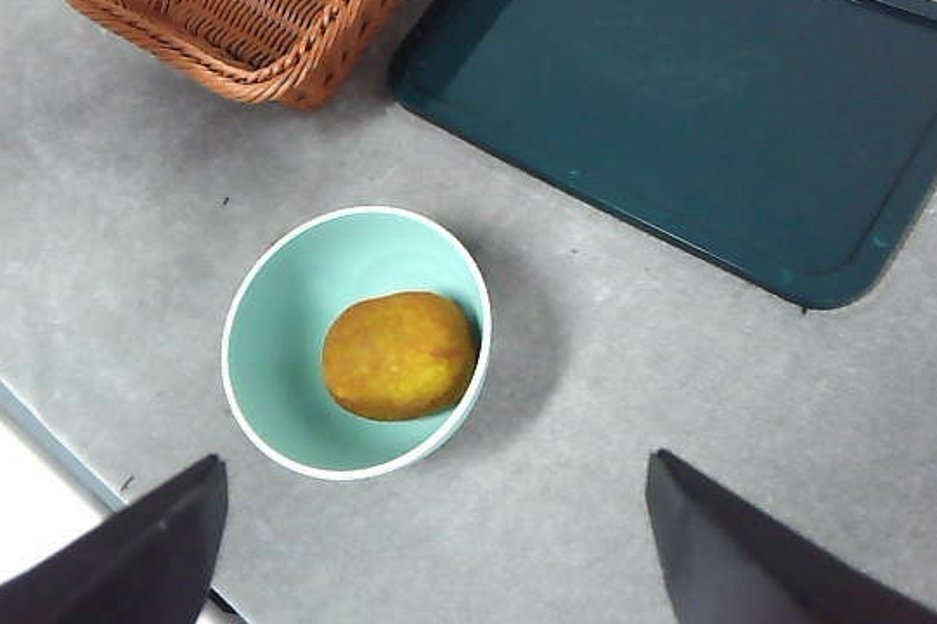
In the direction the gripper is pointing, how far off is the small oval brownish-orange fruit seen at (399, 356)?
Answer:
about 7.6 inches
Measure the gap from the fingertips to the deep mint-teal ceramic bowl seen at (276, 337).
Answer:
about 9.5 inches
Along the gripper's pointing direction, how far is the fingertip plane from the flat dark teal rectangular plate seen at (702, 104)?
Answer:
about 11.2 inches
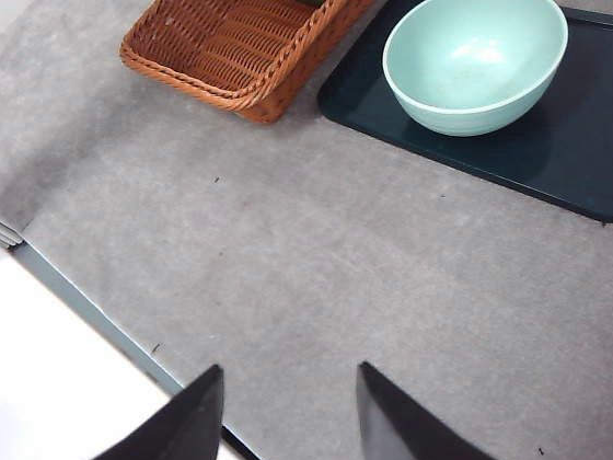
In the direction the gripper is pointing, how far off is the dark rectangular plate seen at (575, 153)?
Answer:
about 9.5 inches
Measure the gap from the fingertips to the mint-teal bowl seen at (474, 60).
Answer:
about 14.2 inches
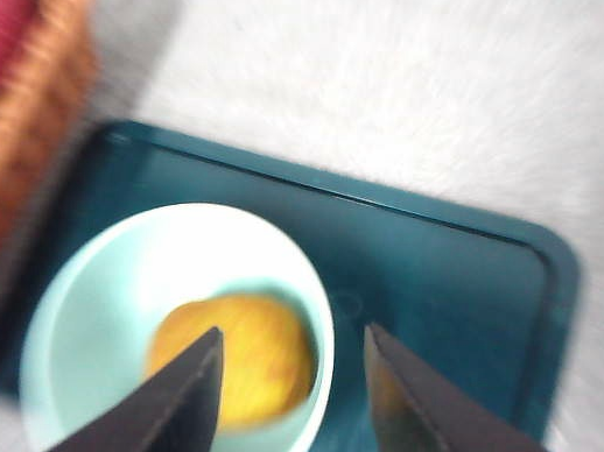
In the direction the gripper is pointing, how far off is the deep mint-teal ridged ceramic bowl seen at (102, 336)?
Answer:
about 3.7 inches
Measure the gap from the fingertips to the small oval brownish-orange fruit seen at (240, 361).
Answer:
about 3.4 inches
